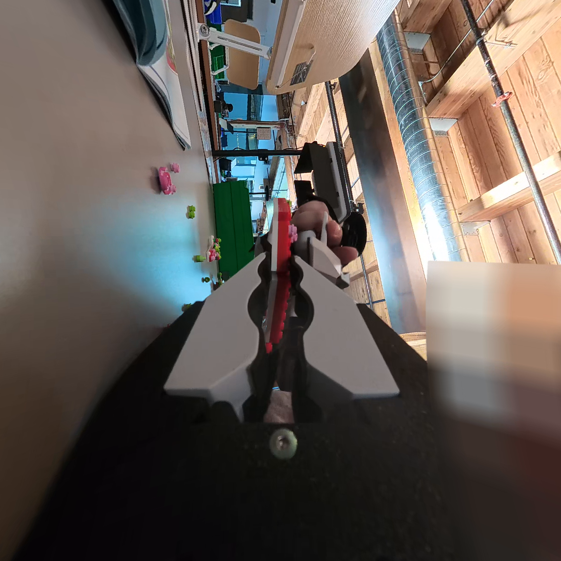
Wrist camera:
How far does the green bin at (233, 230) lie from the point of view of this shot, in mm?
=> 675
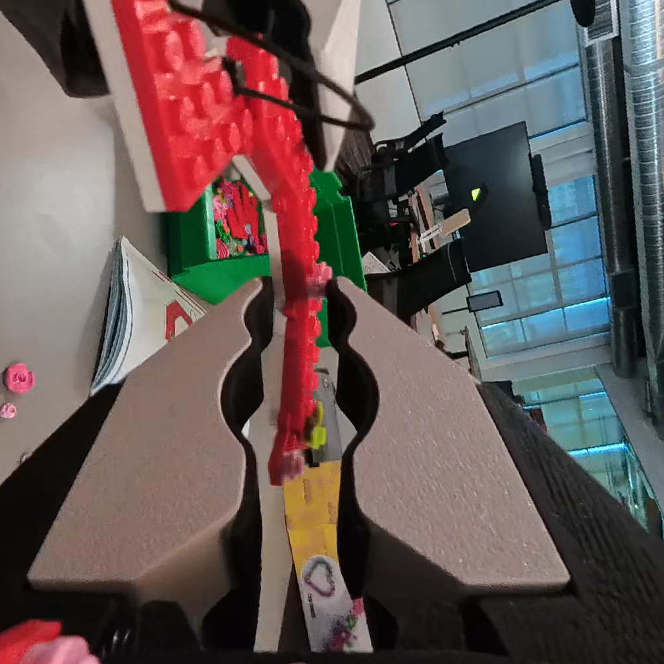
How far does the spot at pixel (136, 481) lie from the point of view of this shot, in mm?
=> 76
